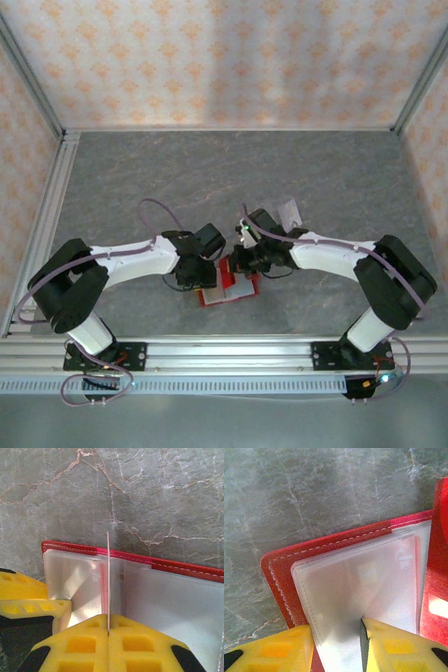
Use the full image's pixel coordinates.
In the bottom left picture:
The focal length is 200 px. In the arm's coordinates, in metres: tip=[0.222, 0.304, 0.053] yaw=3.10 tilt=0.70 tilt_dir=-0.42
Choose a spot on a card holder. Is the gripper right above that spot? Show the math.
Card holder: pixel (188, 568)
Where the gripper would land: (142, 600)
Error right in the image ≈ 0.023 m
Error up in the image ≈ 0.023 m
Image right, in the arm's axes = (cos(yaw), sin(yaw)) = (cos(3.10), sin(3.10)) = (-0.999, 0.042)
Image up, in the arm's axes = (-sin(yaw), cos(yaw)) = (-0.042, -0.999)
Move = error right · image right + error up · image up = 0.023 · (-0.999, 0.042) + 0.023 · (-0.042, -0.999) = (-0.024, -0.022) m
New position = tip + move = (0.222, 0.304) + (-0.024, -0.022) = (0.198, 0.282) m
Distance to move = √((-0.024)² + (-0.022)²) = 0.033 m
Lined up (within 0.02 m)? 0.033 ≥ 0.02, so no
